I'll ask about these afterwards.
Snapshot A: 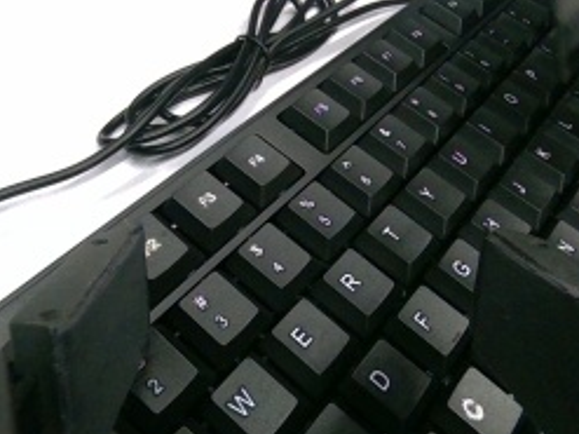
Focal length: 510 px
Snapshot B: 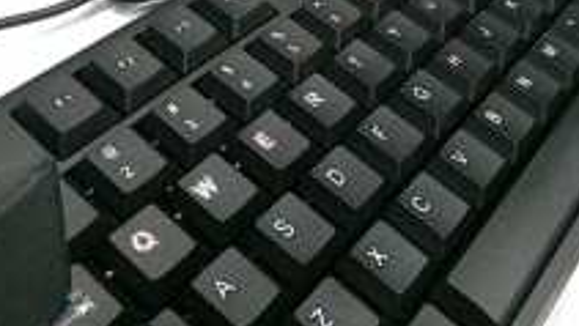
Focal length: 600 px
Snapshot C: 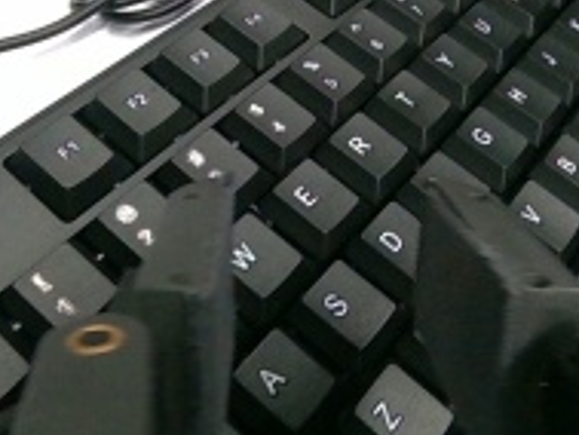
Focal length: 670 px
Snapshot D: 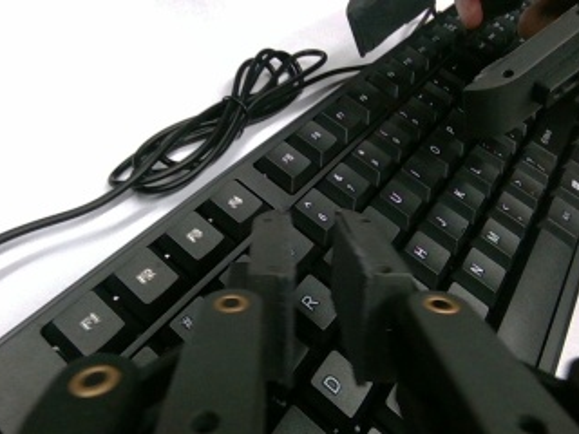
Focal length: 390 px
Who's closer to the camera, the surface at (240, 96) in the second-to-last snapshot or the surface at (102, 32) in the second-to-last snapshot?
The surface at (240, 96) in the second-to-last snapshot
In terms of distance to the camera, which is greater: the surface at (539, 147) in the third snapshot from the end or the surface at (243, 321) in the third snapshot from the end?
The surface at (539, 147) in the third snapshot from the end
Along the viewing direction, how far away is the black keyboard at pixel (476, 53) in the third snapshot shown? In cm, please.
16.8 centimetres
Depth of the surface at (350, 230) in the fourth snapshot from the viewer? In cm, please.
9.1 centimetres
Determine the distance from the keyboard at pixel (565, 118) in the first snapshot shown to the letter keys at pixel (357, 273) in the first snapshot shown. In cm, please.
10.1 centimetres
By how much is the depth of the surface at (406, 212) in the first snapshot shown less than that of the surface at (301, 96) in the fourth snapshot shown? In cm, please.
6.7 centimetres
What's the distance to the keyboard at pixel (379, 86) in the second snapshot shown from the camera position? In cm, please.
16.0 centimetres
